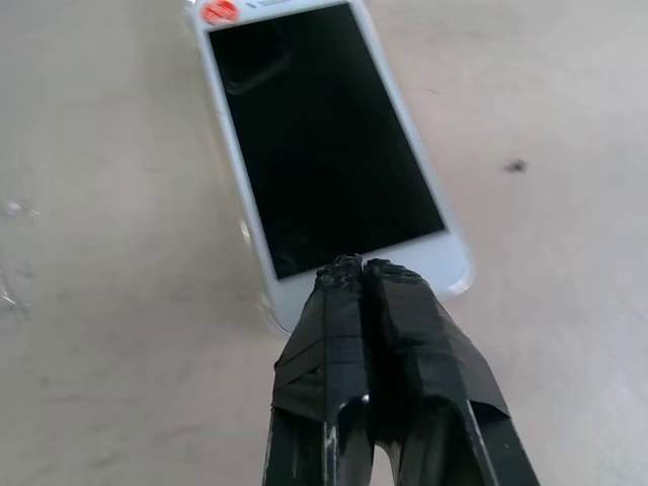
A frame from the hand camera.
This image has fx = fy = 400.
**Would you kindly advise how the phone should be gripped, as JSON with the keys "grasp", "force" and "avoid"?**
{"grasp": "across the two long side edges", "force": "gentle", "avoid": "pressing on the glass screen"}

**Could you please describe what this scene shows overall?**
A white smartphone with a dark screen lies at an angle on a pale, slightly marked surface, with a red round sticker near its top edge. The black, tape-wrapped fingers of a gripper reach in from the bottom of the view, over the lower end of the phone. Some clear, shiny material is partly visible at the left edge.

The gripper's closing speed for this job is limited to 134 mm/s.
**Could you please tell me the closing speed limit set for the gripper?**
The gripper's closing speed is limited to 134 mm/s.

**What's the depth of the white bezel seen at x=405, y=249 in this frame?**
12.1 centimetres

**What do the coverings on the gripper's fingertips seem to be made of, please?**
Black tape

